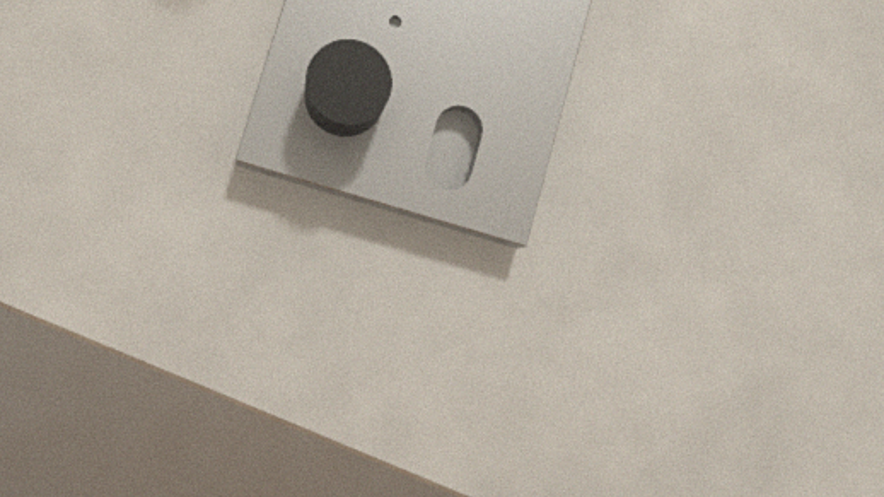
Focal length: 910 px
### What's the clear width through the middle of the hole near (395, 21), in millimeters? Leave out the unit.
5

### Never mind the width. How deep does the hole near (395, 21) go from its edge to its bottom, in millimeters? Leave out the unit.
3

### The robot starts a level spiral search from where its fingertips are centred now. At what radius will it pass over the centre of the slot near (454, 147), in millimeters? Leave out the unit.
111

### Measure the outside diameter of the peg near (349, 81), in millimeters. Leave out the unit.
31

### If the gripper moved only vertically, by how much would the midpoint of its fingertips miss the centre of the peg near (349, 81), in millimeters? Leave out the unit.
119

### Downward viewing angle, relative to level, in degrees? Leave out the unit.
80

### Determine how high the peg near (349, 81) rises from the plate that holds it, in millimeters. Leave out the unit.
26

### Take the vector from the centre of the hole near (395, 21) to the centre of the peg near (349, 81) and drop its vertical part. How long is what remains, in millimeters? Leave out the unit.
36

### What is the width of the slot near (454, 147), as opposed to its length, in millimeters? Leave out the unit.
19

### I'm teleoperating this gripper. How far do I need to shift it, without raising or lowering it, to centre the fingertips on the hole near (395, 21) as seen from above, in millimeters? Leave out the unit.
151

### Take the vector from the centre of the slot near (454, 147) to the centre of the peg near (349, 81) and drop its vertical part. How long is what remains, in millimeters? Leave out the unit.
46

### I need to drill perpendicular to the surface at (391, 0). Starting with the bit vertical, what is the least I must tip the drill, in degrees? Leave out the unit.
0

